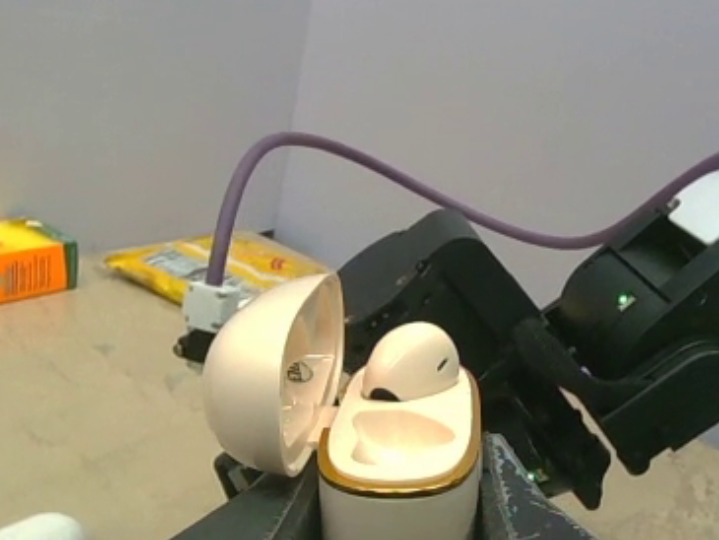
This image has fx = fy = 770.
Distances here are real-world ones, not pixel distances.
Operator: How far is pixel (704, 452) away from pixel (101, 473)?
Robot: 20.3 inches
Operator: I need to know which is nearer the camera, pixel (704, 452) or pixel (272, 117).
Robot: pixel (704, 452)
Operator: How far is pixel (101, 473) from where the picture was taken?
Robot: 19.8 inches
